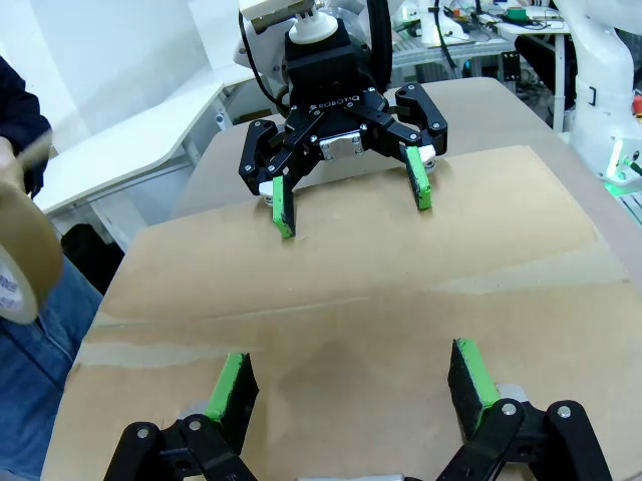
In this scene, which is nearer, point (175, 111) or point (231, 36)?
point (175, 111)

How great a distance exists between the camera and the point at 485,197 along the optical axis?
0.730 feet

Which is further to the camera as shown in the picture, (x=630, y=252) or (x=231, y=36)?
(x=231, y=36)

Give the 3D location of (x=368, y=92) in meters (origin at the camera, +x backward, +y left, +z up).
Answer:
(-0.256, -0.036, 0.115)

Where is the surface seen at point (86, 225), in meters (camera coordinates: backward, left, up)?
(-1.670, 1.254, 0.106)

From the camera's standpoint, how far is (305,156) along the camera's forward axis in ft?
0.884

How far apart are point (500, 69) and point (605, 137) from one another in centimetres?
111.3

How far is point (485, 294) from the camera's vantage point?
0.171 metres

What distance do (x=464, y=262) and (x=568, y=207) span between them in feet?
0.281

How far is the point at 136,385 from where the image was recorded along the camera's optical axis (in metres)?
0.180

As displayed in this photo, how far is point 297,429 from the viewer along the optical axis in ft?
0.463

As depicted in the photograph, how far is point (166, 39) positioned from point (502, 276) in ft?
8.082

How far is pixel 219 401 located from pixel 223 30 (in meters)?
1.935

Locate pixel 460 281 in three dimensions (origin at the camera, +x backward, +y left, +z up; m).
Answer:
(-0.181, -0.074, -0.019)

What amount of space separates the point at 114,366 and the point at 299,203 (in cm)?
17.4

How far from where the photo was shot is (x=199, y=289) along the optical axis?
0.230 m

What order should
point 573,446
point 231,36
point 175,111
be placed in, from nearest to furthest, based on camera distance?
point 573,446, point 175,111, point 231,36

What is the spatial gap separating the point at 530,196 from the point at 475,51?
1.446 meters

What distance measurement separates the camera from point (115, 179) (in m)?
0.760

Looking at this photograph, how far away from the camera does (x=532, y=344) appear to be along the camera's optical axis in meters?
0.142

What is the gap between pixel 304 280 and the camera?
0.697 ft

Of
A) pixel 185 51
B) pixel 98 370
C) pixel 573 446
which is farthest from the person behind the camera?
pixel 185 51

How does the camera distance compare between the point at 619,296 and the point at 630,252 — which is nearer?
the point at 619,296
